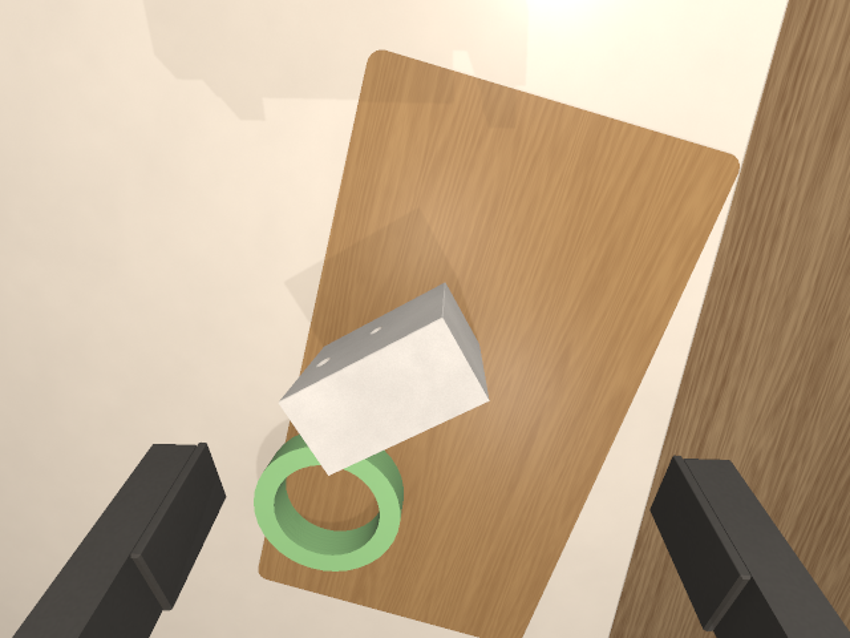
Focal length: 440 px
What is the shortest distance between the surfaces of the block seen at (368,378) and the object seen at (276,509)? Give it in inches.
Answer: 0.9 inches
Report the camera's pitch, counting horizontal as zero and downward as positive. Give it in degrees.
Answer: 73°
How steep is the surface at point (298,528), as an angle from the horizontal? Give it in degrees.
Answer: 90°
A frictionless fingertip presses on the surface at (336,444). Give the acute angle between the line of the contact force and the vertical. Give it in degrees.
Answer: 0°
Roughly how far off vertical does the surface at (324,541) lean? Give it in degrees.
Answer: 0°
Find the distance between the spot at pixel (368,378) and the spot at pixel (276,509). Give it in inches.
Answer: 6.7 inches
